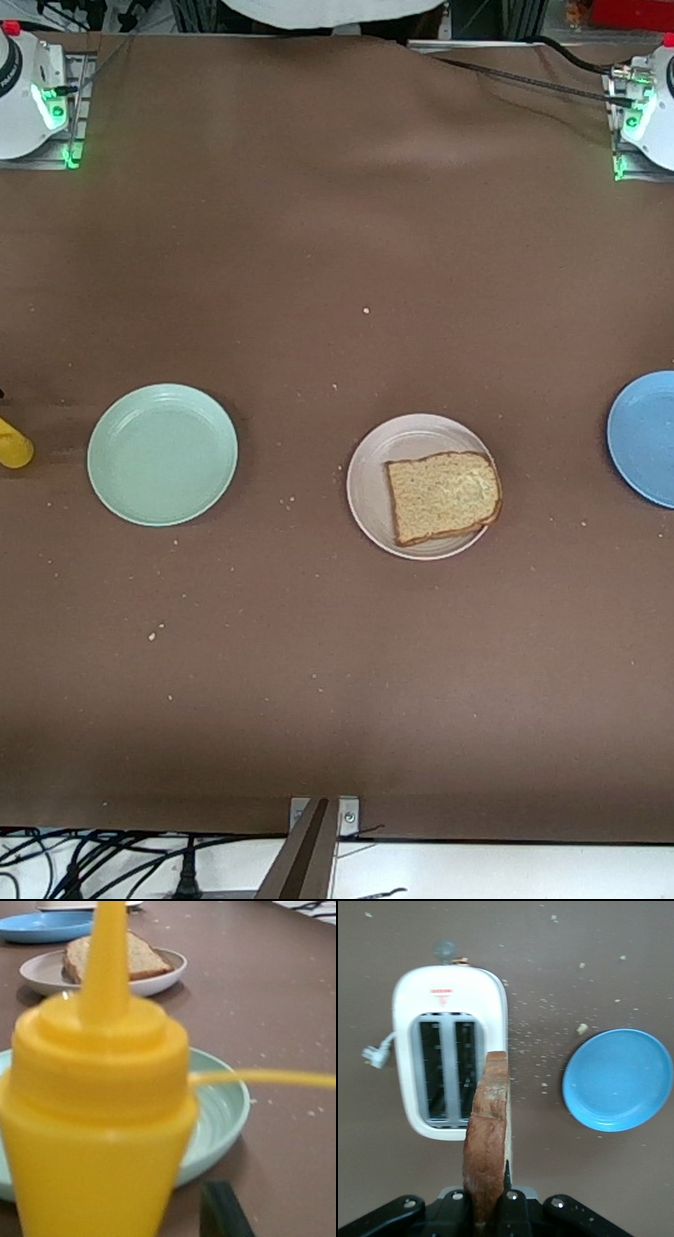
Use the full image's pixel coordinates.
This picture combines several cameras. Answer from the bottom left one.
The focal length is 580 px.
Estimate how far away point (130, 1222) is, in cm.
12.2
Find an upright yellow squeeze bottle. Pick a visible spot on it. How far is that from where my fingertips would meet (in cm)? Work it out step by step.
Where the fingertips would meet: pixel (64, 1199), depth ≈ 16.4 cm
Upright yellow squeeze bottle: pixel (94, 1119), depth ≈ 11.1 cm
Forward = object depth − fingertip depth = 11.1 − 16.4 = -5.3 cm
Right of the fingertips ≈ 0.9 cm
Down from the fingertips ≈ -3.5 cm
Straight-line distance = √(forward² + right² + down²) = √((-5.3)² + 0.9² + (-3.5)²) = 6.4 cm
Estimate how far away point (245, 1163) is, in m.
0.327
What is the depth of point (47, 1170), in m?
0.115
